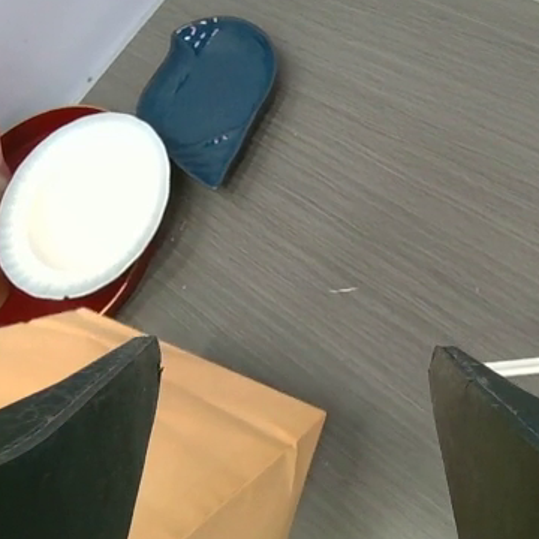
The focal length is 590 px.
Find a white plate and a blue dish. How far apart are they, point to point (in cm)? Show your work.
White plate: pixel (86, 199), depth ≈ 61.3 cm
Blue dish: pixel (205, 98), depth ≈ 60.8 cm
Difference in the image plane ≈ 16.4 cm
Depth difference = 61.3 − 60.8 = 0.5 cm
Total distance = √(difference in the image plane² + depth difference²) = √(16.4² + 0.5²) = 16.4 cm
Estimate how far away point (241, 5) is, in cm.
66.6
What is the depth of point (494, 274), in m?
0.473
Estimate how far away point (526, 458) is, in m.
0.086
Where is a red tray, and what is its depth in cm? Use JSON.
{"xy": [23, 138], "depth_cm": 68.9}
